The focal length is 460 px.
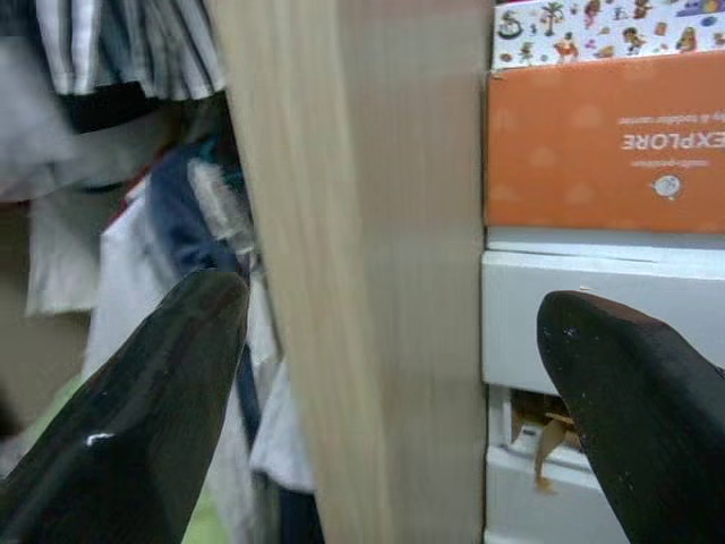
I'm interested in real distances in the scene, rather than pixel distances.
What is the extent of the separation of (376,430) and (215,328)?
0.104 meters

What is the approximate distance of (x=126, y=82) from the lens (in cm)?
33.8

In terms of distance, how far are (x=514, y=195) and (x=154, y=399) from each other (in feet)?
1.274

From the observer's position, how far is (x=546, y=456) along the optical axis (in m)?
0.541

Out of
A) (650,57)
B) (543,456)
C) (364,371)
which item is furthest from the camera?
(543,456)

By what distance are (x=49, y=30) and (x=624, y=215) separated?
45.4 cm

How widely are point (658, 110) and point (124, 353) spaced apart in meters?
0.390

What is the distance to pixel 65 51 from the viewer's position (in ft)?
1.033

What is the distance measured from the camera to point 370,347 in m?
0.152

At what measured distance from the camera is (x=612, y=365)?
0.244ft

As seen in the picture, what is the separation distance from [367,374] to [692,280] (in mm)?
334

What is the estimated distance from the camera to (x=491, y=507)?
0.609m

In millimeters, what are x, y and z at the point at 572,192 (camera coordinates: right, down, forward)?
(175, -66, 386)

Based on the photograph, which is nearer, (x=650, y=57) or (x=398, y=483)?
(x=398, y=483)

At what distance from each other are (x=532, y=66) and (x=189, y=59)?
0.272 m

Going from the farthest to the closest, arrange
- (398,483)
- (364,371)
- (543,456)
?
1. (543,456)
2. (398,483)
3. (364,371)

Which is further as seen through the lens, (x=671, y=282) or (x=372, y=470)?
(x=671, y=282)

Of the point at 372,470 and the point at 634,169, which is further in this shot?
the point at 634,169

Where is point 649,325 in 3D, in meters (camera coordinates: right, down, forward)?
(0.046, 0.009, 0.073)

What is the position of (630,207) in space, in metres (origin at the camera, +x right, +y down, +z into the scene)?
(0.218, -0.051, 0.375)

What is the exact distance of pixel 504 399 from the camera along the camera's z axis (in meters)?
0.532

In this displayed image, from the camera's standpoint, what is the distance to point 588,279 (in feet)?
1.297

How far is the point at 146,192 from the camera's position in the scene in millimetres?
398
